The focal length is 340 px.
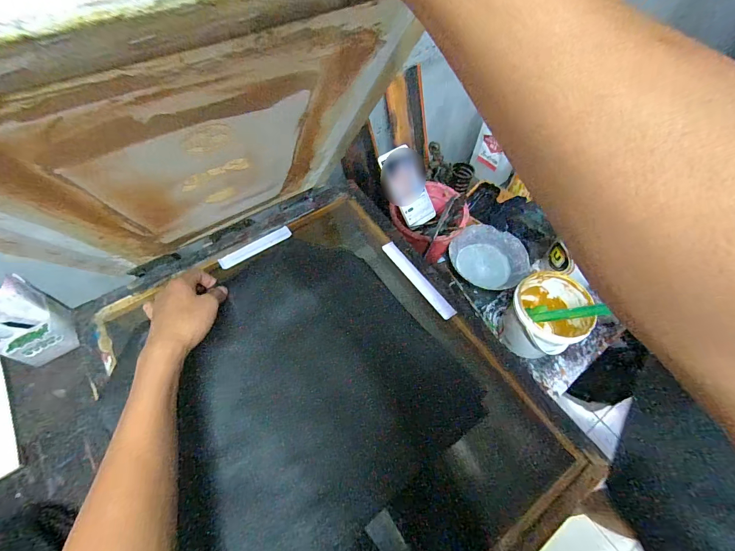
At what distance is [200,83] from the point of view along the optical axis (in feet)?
0.618

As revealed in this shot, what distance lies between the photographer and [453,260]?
0.706 m

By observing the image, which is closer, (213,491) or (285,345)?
(213,491)

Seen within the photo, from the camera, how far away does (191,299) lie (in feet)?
1.343

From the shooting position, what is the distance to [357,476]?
1.375ft

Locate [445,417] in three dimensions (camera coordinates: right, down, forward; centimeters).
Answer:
(10.8, 19.7, 47.0)

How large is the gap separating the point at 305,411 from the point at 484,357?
0.878ft

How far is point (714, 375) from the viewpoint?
0.118 meters

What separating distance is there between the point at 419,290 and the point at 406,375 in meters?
0.134

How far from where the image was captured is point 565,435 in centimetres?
44.7

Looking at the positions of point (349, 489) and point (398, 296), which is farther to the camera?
point (398, 296)

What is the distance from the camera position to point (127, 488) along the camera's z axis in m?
0.277

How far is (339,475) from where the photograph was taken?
0.418m

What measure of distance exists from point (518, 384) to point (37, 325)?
2.504 feet

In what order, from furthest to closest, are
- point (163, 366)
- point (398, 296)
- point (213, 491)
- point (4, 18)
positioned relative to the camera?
point (398, 296) > point (213, 491) > point (163, 366) > point (4, 18)

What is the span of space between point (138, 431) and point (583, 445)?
1.670 ft

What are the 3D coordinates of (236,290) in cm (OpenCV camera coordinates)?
(-19.2, 2.2, 49.7)

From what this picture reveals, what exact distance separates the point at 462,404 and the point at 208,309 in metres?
0.361

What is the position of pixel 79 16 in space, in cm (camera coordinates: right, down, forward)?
(-10.5, -9.5, 12.4)

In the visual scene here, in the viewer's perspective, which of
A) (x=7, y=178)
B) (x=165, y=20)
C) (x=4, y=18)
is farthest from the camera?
(x=7, y=178)

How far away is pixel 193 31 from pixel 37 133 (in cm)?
9.3

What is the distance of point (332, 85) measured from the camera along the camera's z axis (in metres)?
0.274

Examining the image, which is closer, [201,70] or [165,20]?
[165,20]
